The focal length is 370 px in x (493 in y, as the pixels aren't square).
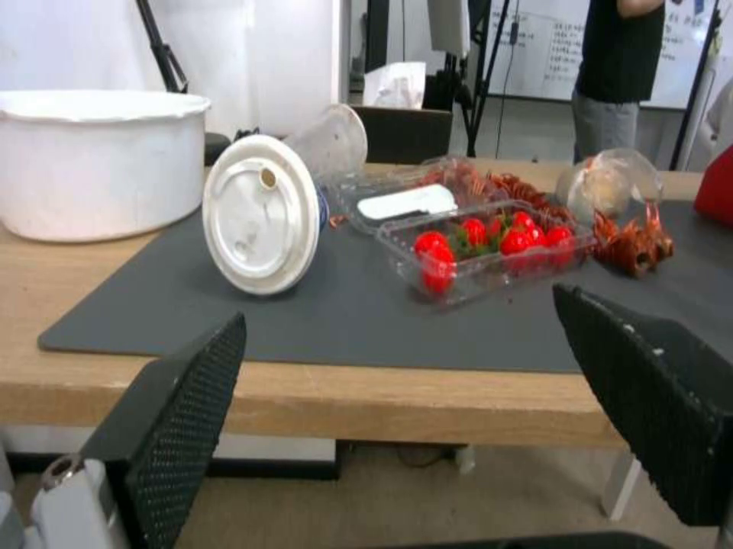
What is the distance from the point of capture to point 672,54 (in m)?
2.466

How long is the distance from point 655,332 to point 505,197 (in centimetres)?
37.4

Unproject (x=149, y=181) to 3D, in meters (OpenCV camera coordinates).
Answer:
(-0.207, -0.074, 0.358)

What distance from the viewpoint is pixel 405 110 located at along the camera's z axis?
0.687m

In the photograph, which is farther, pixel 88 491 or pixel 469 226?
pixel 469 226

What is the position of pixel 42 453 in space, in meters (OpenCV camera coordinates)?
(-0.865, 0.343, 1.001)

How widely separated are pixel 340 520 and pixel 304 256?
901 millimetres

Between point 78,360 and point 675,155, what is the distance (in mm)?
3495

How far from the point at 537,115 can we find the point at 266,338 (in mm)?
2887

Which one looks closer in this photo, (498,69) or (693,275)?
(693,275)

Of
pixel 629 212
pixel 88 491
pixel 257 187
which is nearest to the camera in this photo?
pixel 88 491

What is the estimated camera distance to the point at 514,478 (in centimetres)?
116.1

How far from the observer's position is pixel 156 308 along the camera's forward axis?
0.881 feet

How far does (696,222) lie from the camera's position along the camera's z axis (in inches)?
20.64

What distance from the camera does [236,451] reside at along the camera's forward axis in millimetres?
1094

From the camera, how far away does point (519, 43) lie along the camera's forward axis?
7.772 ft

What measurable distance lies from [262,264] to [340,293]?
2.51 inches

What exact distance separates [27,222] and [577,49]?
286.1 centimetres

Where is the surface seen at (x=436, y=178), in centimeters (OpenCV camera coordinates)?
(9.1, -9.9, 47.3)

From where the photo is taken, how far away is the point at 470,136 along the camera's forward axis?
211.3 cm

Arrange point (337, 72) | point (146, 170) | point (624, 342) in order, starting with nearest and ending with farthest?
point (624, 342), point (146, 170), point (337, 72)

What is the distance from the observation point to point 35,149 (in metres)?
0.305

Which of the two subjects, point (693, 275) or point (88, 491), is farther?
point (693, 275)
